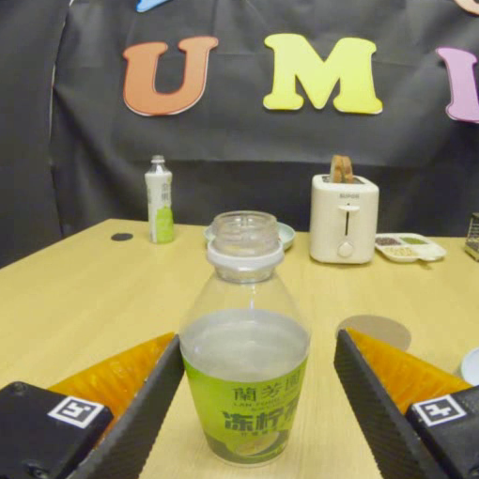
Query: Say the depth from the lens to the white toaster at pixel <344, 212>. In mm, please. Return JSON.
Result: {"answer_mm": 513}
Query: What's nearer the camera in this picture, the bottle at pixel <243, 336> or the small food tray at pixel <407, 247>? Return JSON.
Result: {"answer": "bottle"}
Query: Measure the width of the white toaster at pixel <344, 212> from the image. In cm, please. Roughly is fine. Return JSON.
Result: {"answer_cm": 12}
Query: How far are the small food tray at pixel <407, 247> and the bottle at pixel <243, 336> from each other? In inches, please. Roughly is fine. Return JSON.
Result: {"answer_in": 23}
